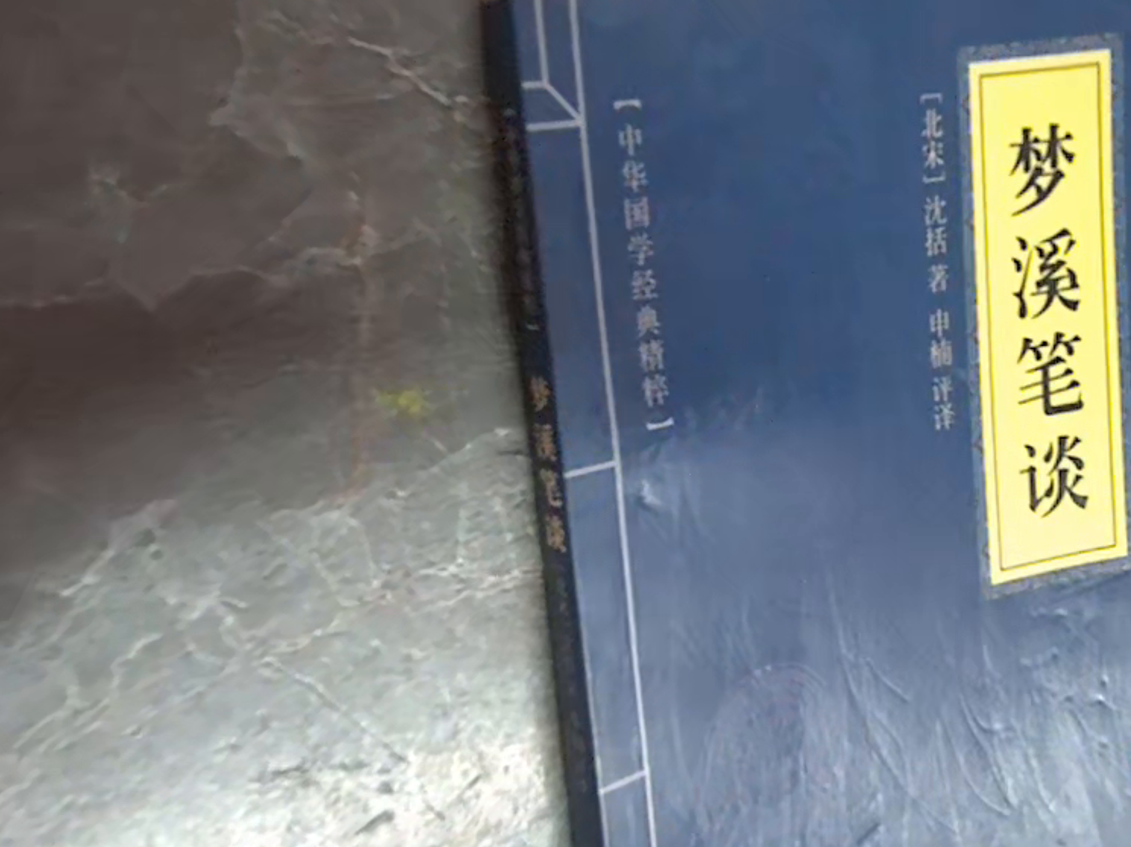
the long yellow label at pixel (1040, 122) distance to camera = 192 mm.
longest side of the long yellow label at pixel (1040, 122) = 94 mm.
